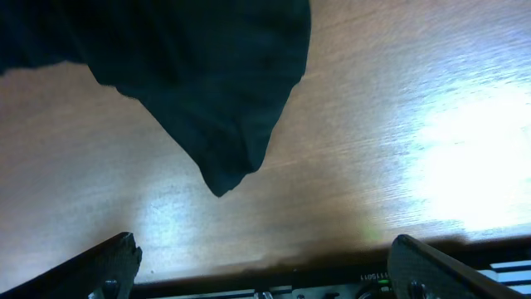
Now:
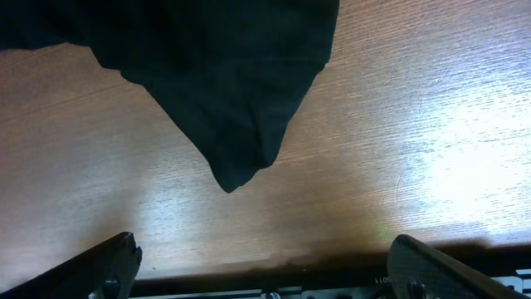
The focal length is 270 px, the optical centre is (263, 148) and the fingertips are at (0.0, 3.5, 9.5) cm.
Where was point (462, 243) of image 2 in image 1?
[442, 240]
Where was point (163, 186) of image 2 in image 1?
[158, 192]
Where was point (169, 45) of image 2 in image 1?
[160, 62]
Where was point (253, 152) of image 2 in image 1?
[240, 158]
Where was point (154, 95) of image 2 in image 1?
[149, 107]
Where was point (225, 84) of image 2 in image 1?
[211, 96]
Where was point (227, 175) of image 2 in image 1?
[217, 181]
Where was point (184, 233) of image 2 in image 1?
[180, 237]
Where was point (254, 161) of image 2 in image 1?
[241, 167]
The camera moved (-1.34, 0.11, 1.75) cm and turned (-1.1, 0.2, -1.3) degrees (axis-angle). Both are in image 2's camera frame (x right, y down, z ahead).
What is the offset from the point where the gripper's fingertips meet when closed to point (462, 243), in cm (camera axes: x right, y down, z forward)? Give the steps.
Same point in image 1: (442, 240)
Lens distortion: small
Without the rotation = (442, 240) rotated by (1.1, -0.2, 1.3) degrees = (437, 238)
Parallax in x = 437 - 462 = -25 px
Pixels from centre = 437 - 263 = 174 px
Depth = (focal length * move right - pixels from centre * move ahead) / parallax = (270 * (-1.34) - 174 * 1.75) / (-25) = (-361.8 - 304.5) / (-25) = -666.3 / (-25) = 26.7 cm
Right of the camera ~ 20.0 cm
Down from the camera ~ 9.5 cm
Offset = (right, down, depth) - fingertips = (20.0, 9.5, 26.7) - (0.0, 3.5, 9.5) = (20.0, 6.0, 17.2) cm
Is that point where the fingertips would close? no
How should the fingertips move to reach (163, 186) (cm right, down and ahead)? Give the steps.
Same point in image 1: (158, 192)
Lens distortion: small
Without the rotation = (158, 192) rotated by (1.1, -0.2, 1.3) degrees = (156, 184)
Parallax in x = 156 - 163 = -7 px, too small to triangulate
Estimated depth ~ 28.7 cm
Right of the camera = (x - centre x) * depth / focal length = (163 - 263) * 28.7 / 270 = -10.6 cm
Down from the camera = (y - centre y) * depth / focal length = (186 - 148) * 28.7 / 270 = 4.0 cm
Offset = (right, down, depth) - fingertips = (-10.6, 4.0, 28.7) - (0.0, 3.5, 9.5) = (-10.6, 0.5, 19.2) cm
Is that point where the fingertips would close? no
